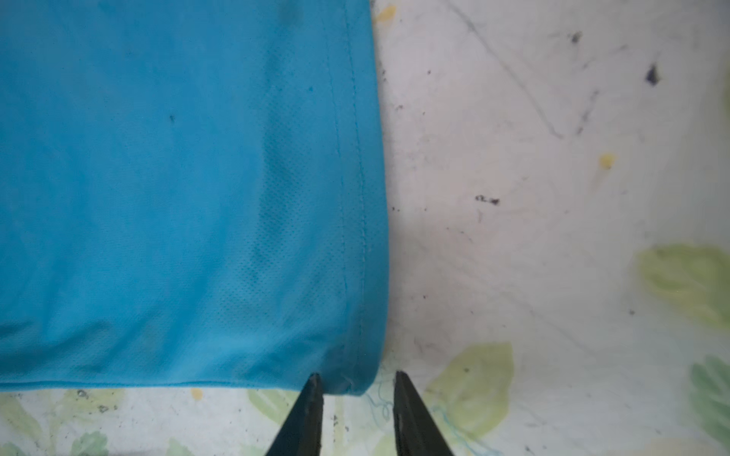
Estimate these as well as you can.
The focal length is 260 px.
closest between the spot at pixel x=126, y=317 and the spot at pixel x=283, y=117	spot at pixel x=283, y=117
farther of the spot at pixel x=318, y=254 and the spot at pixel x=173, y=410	spot at pixel x=173, y=410
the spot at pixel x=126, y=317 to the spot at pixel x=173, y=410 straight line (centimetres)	5.4
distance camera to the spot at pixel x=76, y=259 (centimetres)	12.3
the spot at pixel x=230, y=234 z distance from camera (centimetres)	10.6
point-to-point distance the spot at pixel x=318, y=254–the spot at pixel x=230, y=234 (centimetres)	3.8
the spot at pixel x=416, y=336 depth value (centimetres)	10.7
